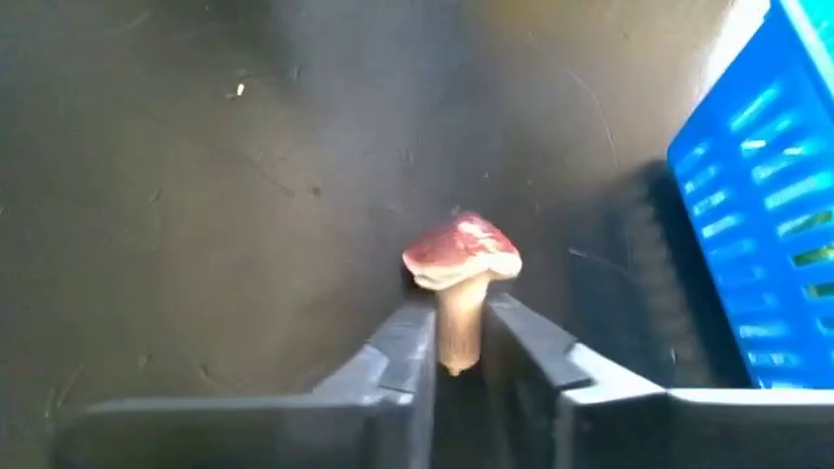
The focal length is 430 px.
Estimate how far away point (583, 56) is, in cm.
14.3
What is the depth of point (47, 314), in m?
0.098
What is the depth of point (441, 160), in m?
0.124
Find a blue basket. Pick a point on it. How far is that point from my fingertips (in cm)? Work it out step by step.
Where the fingertips would meet: at (466, 307), depth ≈ 10.9 cm
Blue basket: at (751, 150), depth ≈ 9.3 cm
Ahead = object depth - fingertip depth = 9.3 - 10.9 = -1.6 cm
Right of the fingertips ≈ 6.2 cm
Down from the fingertips ≈ -3.7 cm
Distance = √(ahead² + right² + down²) = √((-1.6)² + 6.2² + (-3.7)²) = 7.4 cm
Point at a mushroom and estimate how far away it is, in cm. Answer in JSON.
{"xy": [464, 255], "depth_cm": 9.9}
